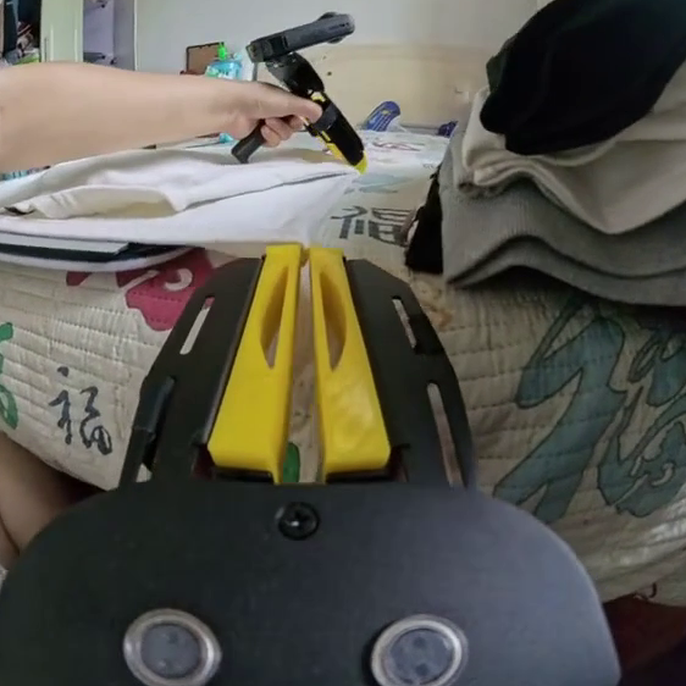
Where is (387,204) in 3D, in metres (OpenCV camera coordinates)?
(0.050, -0.146, 0.350)

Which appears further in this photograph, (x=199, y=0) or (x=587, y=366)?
(x=199, y=0)

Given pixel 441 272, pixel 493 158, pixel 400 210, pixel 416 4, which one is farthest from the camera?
pixel 416 4

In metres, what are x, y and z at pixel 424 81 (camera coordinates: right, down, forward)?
(0.650, -1.830, 1.985)

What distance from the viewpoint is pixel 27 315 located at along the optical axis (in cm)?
20.4

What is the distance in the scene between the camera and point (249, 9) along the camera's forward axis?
1.779m

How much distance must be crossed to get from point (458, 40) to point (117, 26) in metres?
3.091

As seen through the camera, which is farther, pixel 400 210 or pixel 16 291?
pixel 400 210

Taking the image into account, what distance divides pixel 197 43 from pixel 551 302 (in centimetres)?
326.0

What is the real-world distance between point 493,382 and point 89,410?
0.832ft

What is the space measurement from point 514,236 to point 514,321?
4.9 cm

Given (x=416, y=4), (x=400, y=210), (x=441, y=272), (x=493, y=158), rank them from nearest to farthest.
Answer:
(x=493, y=158)
(x=441, y=272)
(x=400, y=210)
(x=416, y=4)

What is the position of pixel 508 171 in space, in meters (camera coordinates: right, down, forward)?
(0.091, -0.085, 0.158)

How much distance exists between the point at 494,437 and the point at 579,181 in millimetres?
138

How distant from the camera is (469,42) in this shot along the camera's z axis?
180.4 cm

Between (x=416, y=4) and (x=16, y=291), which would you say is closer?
(x=16, y=291)

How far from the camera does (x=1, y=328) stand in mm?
209

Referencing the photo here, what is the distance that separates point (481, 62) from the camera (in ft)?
6.132

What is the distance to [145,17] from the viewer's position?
178.6 centimetres

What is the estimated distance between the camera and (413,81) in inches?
78.43

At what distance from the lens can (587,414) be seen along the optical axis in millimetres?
162

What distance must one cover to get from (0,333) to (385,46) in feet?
9.100

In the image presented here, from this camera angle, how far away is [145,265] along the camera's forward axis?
19.9cm
